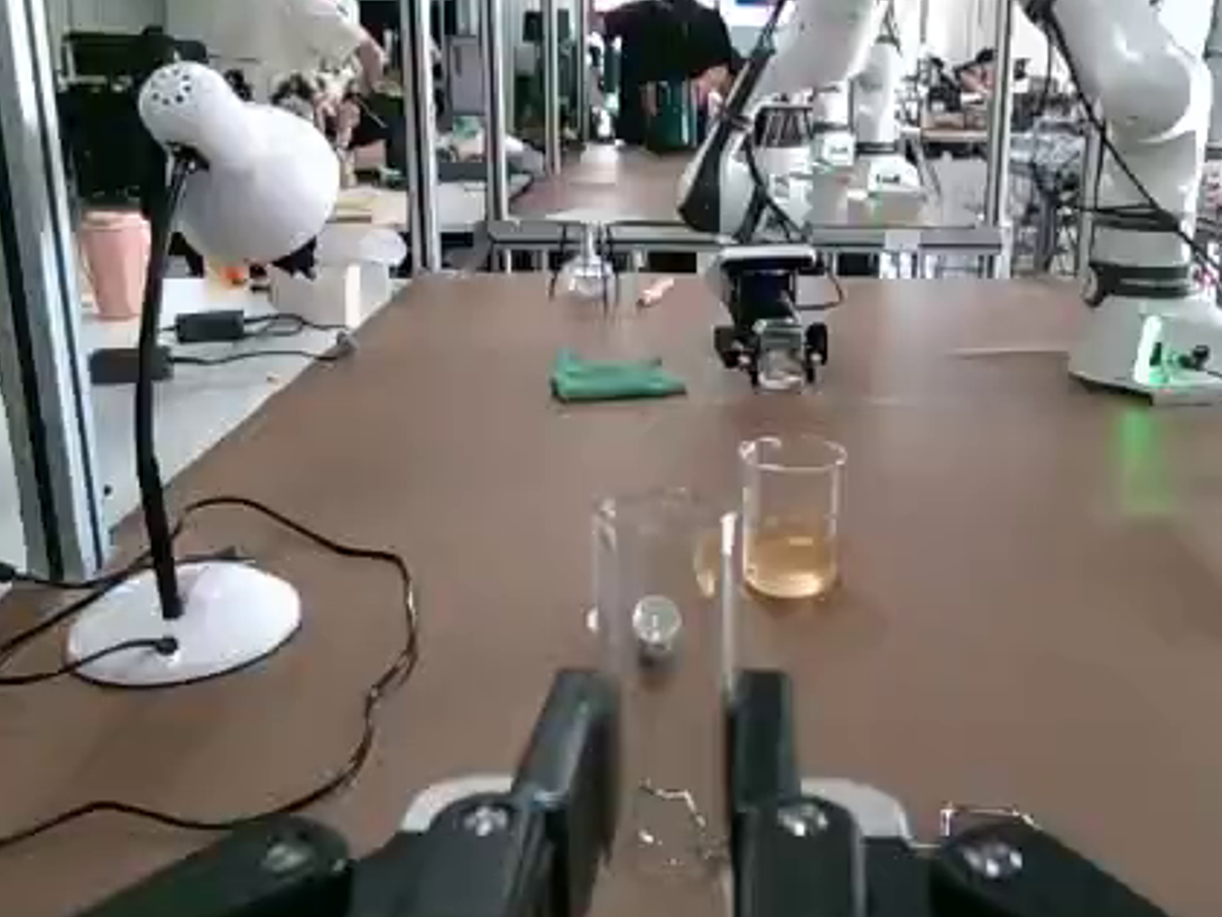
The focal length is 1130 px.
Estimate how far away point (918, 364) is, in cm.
141.1
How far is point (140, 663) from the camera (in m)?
0.679
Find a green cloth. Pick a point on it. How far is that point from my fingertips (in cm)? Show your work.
Where the fingertips would meet: pixel (676, 729), depth ≈ 15.6 cm
Green cloth: pixel (579, 378), depth ≈ 129.1 cm
Ahead = object depth - fingertip depth = 129.1 - 15.6 = 113.5 cm
Right of the fingertips ≈ -17.1 cm
Down from the fingertips ≈ -3.4 cm
Total distance = √(ahead² + right² + down²) = √(113.5² + (-17.1)² + (-3.4)²) = 114.8 cm
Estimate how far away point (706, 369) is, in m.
1.380
